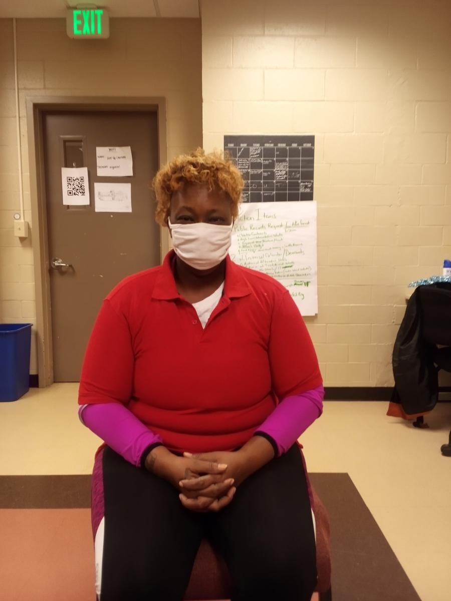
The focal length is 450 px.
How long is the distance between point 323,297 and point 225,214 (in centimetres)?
200

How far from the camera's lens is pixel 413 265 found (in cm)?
311

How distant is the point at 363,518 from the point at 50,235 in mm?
2963

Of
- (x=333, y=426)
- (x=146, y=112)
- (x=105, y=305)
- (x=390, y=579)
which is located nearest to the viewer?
(x=105, y=305)

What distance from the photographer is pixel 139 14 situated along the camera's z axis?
324cm

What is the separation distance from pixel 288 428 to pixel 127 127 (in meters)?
3.02

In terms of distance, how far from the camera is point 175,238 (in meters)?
1.25

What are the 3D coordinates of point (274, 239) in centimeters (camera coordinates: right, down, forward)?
(33, -41, 308)

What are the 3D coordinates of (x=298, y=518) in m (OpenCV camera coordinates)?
(0.16, 0.48, 0.99)

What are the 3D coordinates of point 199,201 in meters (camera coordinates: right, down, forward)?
(-0.07, -0.27, 1.23)

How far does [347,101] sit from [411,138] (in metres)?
0.49

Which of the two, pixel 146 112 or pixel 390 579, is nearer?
pixel 390 579

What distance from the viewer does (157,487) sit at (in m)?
1.04

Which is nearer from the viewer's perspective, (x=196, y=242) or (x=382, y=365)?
(x=196, y=242)

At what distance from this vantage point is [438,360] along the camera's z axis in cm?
259

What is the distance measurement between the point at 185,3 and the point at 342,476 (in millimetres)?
3109

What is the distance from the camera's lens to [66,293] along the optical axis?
11.9ft

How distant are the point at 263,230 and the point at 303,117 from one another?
0.77m

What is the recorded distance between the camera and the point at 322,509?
1.21 meters

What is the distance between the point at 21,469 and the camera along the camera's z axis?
2234mm

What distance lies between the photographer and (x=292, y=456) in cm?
114

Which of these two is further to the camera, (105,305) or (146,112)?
(146,112)

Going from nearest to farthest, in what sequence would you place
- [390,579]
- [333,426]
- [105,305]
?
1. [105,305]
2. [390,579]
3. [333,426]
